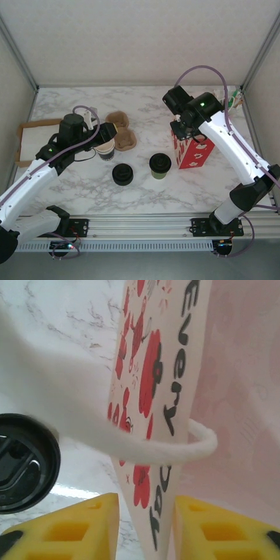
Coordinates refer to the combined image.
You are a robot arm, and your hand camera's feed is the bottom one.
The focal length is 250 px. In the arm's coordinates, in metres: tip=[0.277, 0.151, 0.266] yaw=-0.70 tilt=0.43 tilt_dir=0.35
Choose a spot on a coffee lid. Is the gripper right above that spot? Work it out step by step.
Coffee lid: pixel (4, 461)
Spot straight below the gripper: (105, 424)
Offset right in the image ≈ -0.090 m
Offset up in the image ≈ -0.014 m
Image right, in the arm's axes = (cos(yaw), sin(yaw)) = (cos(-0.70), sin(-0.70)) = (0.765, -0.644)
Image up, in the arm's axes = (-sin(yaw), cos(yaw)) = (0.644, 0.765)
Move = offset right * image right + offset up * image up = -0.090 * (0.765, -0.644) + (-0.014) * (0.644, 0.765) = (-0.078, 0.047) m
Goal = tip + move = (0.277, 0.151) + (-0.078, 0.047) = (0.199, 0.198) m
Distance to move = sqrt((-0.078)^2 + 0.047^2) = 0.091 m
Lined up (within 0.02 m)? 0.091 >= 0.02, so no
